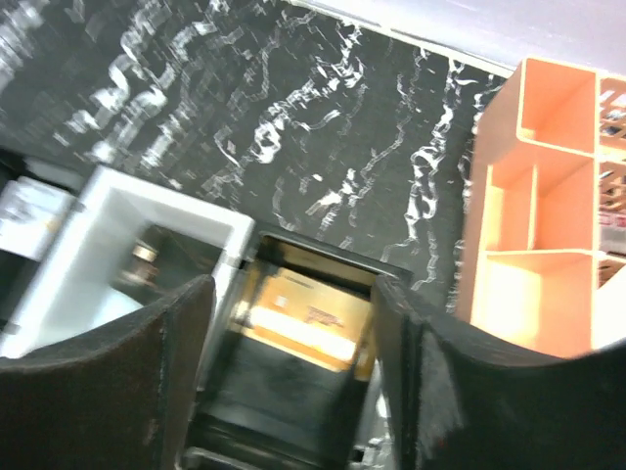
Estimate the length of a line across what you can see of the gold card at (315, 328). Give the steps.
Real span ~ 6.5 cm
Edges: (303, 358), (332, 287)
Span in pixels = sqrt((332 - 303)**2 + (358 - 287)**2) = 77 px
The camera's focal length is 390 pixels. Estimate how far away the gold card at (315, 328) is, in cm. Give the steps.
Depth = focal length * real span / span in pixels = 390 * 6.5 / 77 = 32.9 cm
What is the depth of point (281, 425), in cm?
30.8
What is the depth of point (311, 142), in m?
0.39
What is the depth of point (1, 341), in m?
0.24
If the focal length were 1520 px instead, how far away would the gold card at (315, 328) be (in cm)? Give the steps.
Depth = focal length * real span / span in pixels = 1520 * 6.5 / 77 = 128.3 cm
